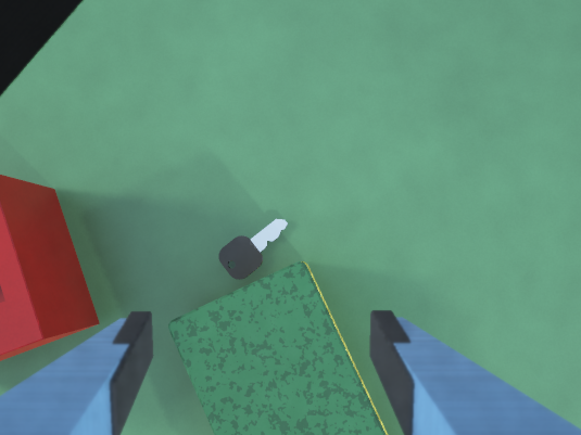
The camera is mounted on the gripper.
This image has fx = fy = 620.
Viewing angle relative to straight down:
5 deg
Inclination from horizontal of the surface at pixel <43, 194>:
90 deg
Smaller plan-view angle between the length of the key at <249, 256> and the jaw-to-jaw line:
38 deg
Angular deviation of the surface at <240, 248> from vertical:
90 deg
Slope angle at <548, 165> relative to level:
0 deg
